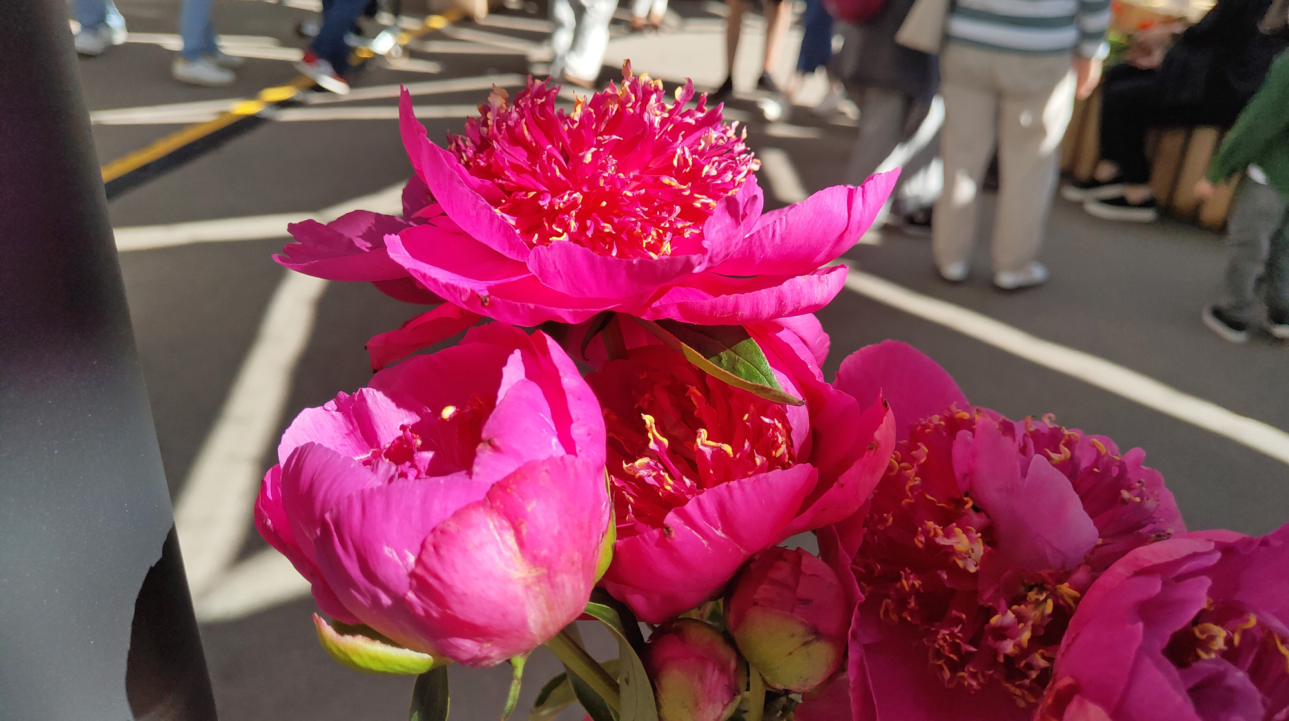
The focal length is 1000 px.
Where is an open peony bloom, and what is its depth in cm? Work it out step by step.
Position in the image: (598, 216)
Edge pixels: (294, 232), (871, 216)
Span in the image = sqrt((871 - 294)**2 + (232 - 216)**2) = 577 px
True span ~ 14.9 cm
Depth = focal length * true span / span in the image = 1000 * 14.9 / 577 = 25.8 cm
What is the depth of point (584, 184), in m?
0.263
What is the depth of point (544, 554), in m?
0.238
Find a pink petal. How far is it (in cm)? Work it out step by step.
Position in the image: (705, 544)
Edge pixels: (617, 598), (813, 471)
Span in the image = sqrt((813 - 617)**2 + (598 - 471)**2) = 234 px
True span ~ 5.8 cm
Depth = focal length * true span / span in the image = 1000 * 5.8 / 234 = 24.8 cm
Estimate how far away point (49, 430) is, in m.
0.274
